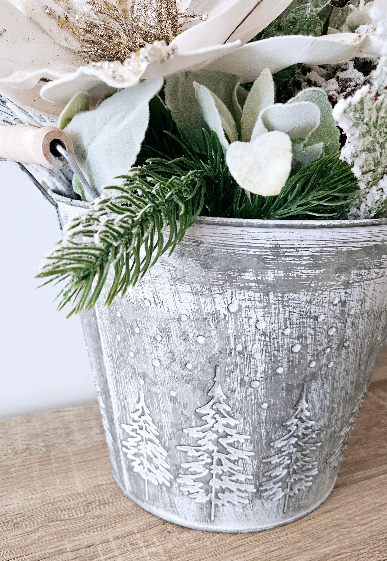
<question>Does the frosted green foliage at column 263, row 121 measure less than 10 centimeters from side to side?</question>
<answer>yes</answer>
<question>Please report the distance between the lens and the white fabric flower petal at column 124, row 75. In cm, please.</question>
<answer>29 centimeters</answer>
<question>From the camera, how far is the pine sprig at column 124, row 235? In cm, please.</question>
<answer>31 centimeters</answer>
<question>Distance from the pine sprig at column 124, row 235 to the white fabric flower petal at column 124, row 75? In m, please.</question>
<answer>0.07 meters</answer>
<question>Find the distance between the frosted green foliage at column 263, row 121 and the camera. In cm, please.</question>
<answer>33 centimeters</answer>
